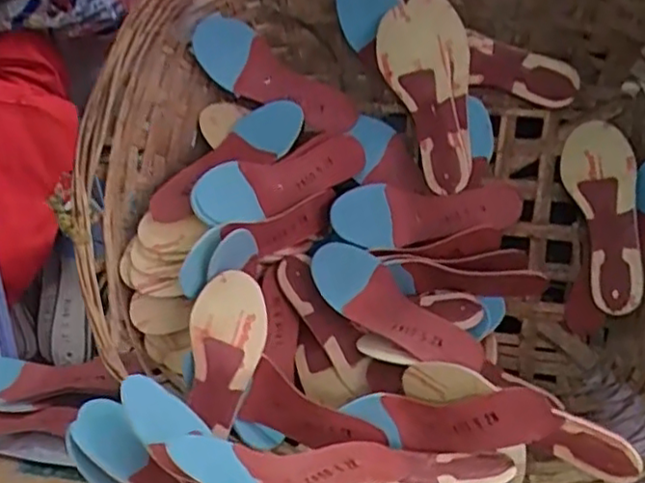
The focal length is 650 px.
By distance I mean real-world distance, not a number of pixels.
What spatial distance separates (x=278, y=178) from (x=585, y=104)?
33.2 centimetres

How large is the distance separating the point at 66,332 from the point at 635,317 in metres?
0.676

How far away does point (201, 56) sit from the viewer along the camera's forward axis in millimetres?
694

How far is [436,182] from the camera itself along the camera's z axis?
2.307 ft

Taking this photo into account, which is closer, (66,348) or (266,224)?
(266,224)

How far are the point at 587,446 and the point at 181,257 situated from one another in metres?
0.409

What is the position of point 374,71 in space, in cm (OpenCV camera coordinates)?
(5.6, -18.3, 70.2)

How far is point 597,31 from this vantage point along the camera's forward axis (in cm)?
64.1

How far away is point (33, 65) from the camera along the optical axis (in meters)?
0.955

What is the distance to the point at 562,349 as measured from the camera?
0.704m

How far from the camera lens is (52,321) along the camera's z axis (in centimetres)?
84.8

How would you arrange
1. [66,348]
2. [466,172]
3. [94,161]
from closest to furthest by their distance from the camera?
1. [94,161]
2. [466,172]
3. [66,348]

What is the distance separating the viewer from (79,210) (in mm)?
643

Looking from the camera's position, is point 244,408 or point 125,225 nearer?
point 244,408

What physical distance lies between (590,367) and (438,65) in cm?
35.7

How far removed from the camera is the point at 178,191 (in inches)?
26.95

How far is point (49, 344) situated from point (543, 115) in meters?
0.675

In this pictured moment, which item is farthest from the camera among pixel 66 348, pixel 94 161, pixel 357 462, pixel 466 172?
pixel 66 348

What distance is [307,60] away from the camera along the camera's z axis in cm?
72.1

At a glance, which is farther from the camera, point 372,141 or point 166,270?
point 372,141

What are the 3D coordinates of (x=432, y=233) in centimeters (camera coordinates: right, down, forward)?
(12.0, -0.8, 71.3)

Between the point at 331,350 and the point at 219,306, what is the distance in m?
0.140

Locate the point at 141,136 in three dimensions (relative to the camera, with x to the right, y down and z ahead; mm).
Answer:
(-193, -112, 692)
